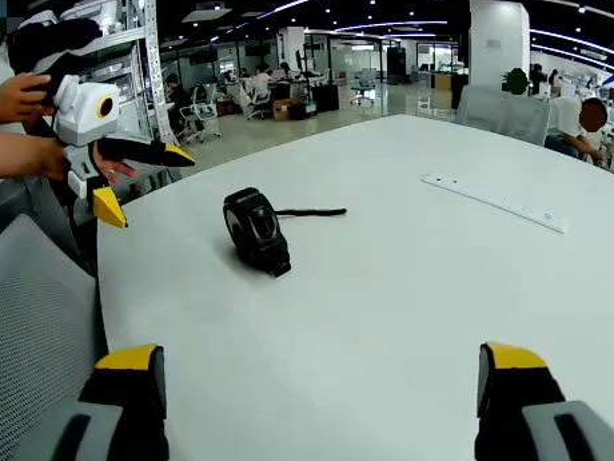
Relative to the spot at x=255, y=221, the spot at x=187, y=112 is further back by 399 cm.
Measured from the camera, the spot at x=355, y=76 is 542 cm away.
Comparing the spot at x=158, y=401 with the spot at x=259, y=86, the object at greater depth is the spot at x=259, y=86.
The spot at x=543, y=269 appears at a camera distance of 27 cm.
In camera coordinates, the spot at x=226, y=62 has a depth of 536 cm.
